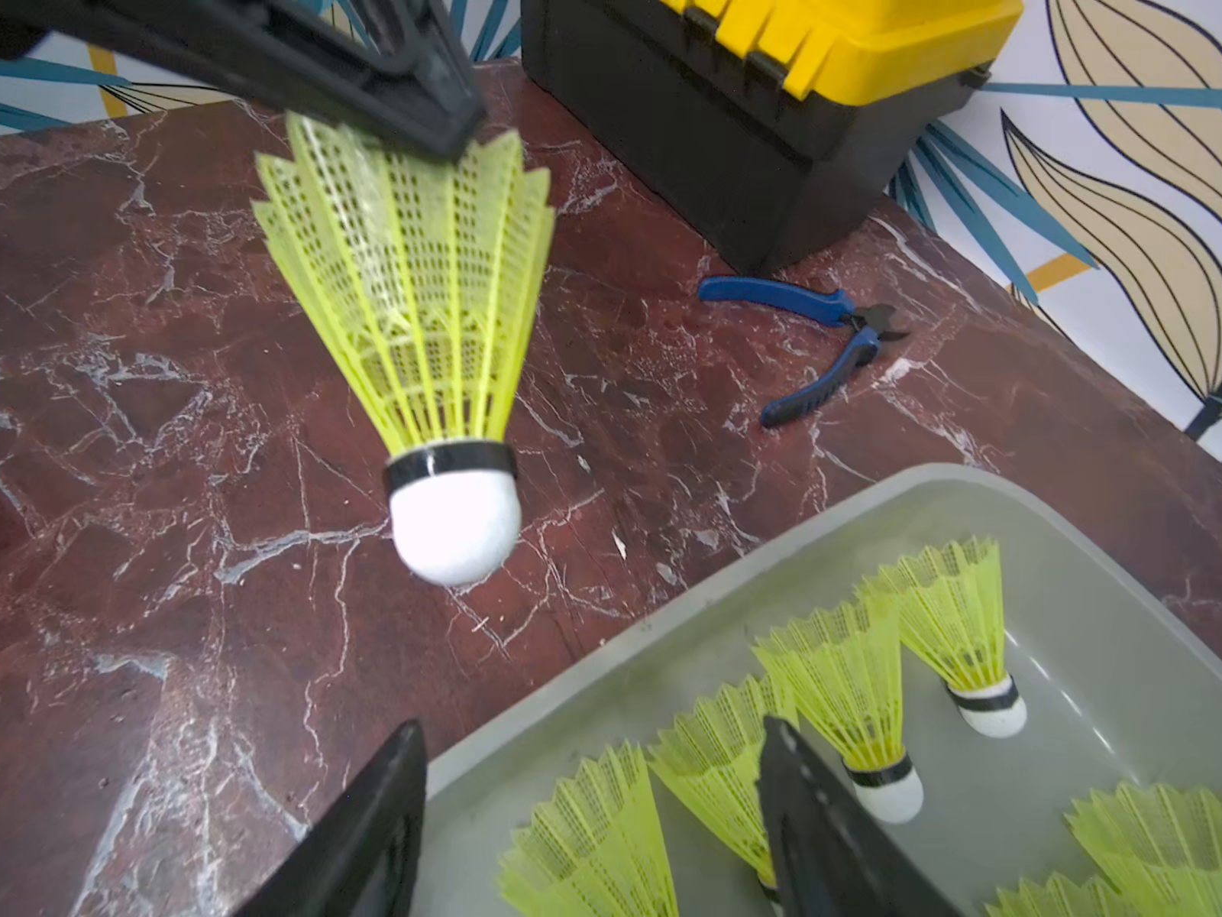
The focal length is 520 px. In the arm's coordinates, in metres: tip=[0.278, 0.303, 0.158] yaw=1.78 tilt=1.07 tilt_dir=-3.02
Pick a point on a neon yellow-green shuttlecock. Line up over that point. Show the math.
Neon yellow-green shuttlecock: at (1191, 829)
Going straight down, the gripper lands at: (537, 792)
Error right in the image: about 0.272 m
Error up in the image: about -0.010 m
Image right, in the arm's axes = (cos(yaw), sin(yaw)) = (cos(1.78), sin(1.78)) = (-0.208, 0.978)
Image up, in the arm's axes = (-sin(yaw), cos(yaw)) = (-0.978, -0.208)
Move = error right * image right + error up * image up = 0.272 * (-0.208, 0.978) + (-0.010) * (-0.978, -0.208) = (-0.047, 0.268) m
Target = tip + move = (0.278, 0.303) + (-0.047, 0.268) = (0.231, 0.571) m
Length of the move = sqrt((-0.047)^2 + 0.268^2) = 0.272 m
Already lined up (within 0.02 m)? 0.272 >= 0.02, so no
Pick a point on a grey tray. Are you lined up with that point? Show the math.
Grey tray: at (1146, 711)
Going straight down, the gripper lands at: (537, 792)
Error right in the image: about 0.270 m
Error up in the image: about 0.032 m
Image right, in the arm's axes = (cos(yaw), sin(yaw)) = (cos(1.78), sin(1.78)) = (-0.208, 0.978)
Image up, in the arm's axes = (-sin(yaw), cos(yaw)) = (-0.978, -0.208)
Move = error right * image right + error up * image up = 0.270 * (-0.208, 0.978) + 0.032 * (-0.978, -0.208) = (-0.087, 0.257) m
Target = tip + move = (0.278, 0.303) + (-0.087, 0.257) = (0.191, 0.560) m
Length of the move = sqrt((-0.087)^2 + 0.257^2) = 0.271 m
Lined up (within 0.02 m)? 0.271 >= 0.02, so no
